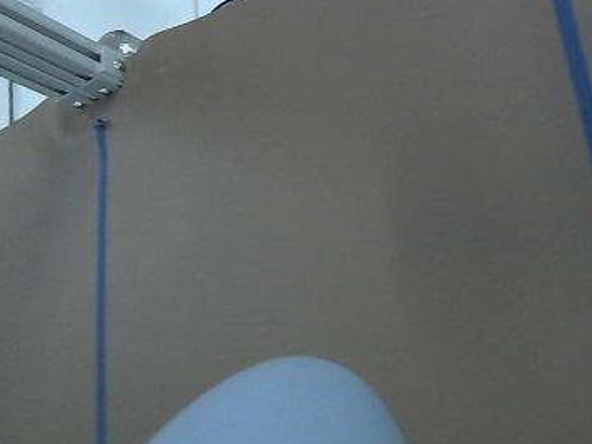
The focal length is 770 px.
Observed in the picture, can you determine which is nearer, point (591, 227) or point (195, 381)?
point (591, 227)

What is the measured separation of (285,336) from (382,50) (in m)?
0.197

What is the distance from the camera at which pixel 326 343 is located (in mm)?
475

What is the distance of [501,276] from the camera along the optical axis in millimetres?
410

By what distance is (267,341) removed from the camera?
506 millimetres

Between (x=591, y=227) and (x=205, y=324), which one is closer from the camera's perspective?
(x=591, y=227)

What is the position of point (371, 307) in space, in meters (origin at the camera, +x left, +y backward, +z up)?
(-0.045, -0.460, -0.051)

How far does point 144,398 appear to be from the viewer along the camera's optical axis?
0.566 metres

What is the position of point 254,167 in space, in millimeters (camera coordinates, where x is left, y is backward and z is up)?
(29, -553, 39)

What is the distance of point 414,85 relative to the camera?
479 millimetres

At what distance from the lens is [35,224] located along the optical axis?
71.1 cm

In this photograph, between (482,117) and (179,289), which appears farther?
(179,289)

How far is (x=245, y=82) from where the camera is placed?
0.581 metres

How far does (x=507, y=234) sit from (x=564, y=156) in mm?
52

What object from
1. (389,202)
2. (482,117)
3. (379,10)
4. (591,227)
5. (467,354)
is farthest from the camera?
(379,10)

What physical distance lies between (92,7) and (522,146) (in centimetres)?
63.3

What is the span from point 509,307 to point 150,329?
0.284 m

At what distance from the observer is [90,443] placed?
1.938ft

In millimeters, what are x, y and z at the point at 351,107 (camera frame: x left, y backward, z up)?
(-37, -509, 76)

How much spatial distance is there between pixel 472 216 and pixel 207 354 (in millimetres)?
214

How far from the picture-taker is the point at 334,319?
0.475 metres

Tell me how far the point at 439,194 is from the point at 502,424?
0.443 ft

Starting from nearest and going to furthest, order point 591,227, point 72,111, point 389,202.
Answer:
1. point 591,227
2. point 389,202
3. point 72,111
